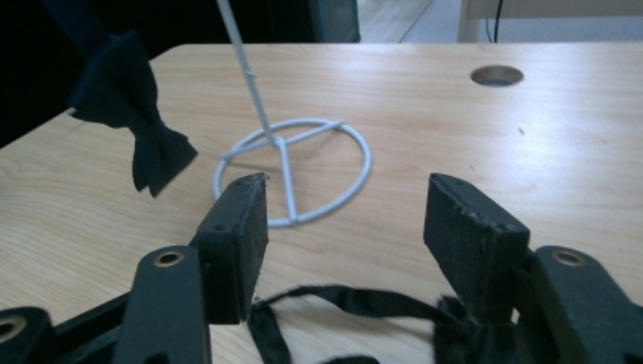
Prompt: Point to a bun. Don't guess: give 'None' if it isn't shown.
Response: None

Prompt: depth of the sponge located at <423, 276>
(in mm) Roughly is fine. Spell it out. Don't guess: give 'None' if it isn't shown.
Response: None

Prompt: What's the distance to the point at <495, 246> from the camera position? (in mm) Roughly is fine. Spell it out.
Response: Sixty-seven millimetres.

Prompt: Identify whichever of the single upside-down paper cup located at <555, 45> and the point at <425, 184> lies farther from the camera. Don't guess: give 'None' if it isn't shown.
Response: None

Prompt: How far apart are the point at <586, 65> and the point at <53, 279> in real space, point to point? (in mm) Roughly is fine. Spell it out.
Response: Five hundred three millimetres.

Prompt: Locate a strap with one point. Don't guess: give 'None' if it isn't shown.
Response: <341, 298>

